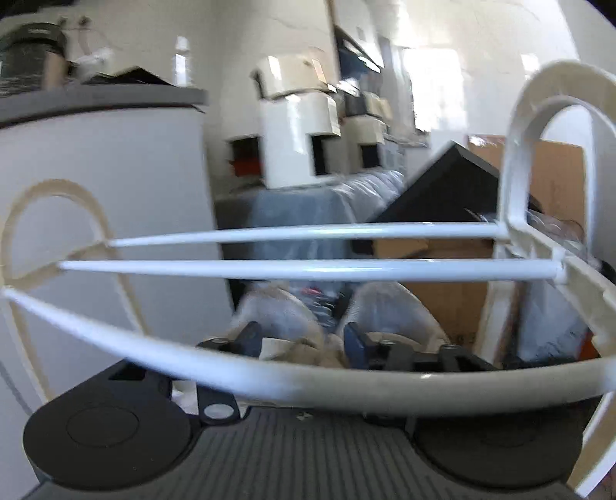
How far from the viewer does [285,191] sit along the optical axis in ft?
2.002

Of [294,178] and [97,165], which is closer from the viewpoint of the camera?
[97,165]

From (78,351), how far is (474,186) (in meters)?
0.651

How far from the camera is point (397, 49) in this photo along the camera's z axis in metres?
1.629

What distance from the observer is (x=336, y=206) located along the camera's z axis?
1.866 feet

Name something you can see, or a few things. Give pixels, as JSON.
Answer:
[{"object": "white rack", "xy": [293, 269]}]

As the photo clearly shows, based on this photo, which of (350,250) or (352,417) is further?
(350,250)

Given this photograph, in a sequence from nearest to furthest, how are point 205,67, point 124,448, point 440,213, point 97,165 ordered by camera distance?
point 124,448, point 97,165, point 440,213, point 205,67

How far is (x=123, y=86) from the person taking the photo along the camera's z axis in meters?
0.293

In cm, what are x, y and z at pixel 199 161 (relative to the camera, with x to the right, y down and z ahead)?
(-18.9, -17.5, 45.1)

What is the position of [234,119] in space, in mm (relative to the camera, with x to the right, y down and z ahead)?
(-289, -559, 1004)

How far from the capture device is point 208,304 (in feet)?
1.597

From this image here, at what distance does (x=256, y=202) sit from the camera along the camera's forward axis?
0.629m

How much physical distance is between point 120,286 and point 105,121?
23.6cm

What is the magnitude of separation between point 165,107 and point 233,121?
0.699 m

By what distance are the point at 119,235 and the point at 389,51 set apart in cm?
219.4

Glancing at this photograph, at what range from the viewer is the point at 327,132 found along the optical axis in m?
0.593

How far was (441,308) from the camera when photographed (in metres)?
0.415
